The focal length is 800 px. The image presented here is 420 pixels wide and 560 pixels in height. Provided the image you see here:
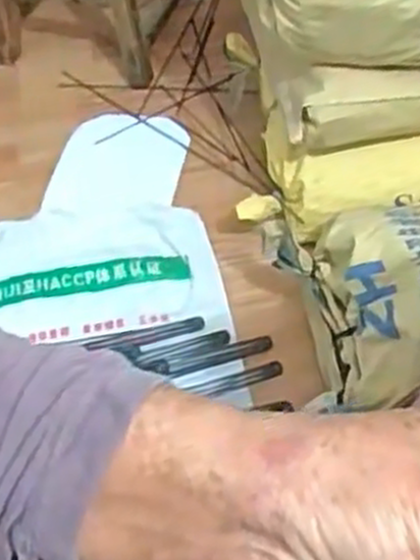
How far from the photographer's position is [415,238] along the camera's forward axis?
1028 mm

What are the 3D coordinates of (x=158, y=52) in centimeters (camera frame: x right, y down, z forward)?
(-11.6, -49.4, 171.6)

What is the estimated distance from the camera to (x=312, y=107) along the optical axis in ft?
3.720

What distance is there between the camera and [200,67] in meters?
1.679

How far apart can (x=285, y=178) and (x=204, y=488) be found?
1.085m

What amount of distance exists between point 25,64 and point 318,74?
83.1 centimetres

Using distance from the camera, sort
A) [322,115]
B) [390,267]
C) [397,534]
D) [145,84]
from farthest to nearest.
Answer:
[145,84]
[322,115]
[390,267]
[397,534]

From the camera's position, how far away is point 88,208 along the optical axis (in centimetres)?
144.5

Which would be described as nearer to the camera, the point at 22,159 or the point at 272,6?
the point at 272,6

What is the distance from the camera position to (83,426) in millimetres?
246

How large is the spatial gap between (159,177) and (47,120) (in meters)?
0.350

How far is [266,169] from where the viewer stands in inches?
53.28

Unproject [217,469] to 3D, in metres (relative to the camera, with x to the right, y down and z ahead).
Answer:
(0.003, 0.051, 0.236)

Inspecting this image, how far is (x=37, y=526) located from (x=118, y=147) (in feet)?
4.431

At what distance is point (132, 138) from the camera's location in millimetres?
1565

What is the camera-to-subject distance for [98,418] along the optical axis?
0.811ft

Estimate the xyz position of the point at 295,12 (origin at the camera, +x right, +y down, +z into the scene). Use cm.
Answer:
(11.3, -36.3, 104.9)

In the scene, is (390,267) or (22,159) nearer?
(390,267)

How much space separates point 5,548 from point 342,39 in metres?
0.943

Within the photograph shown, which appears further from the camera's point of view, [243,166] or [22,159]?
[22,159]

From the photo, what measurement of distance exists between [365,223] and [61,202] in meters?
0.630

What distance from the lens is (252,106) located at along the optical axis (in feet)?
5.004

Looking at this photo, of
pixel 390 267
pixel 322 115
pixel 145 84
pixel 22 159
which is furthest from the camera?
pixel 145 84
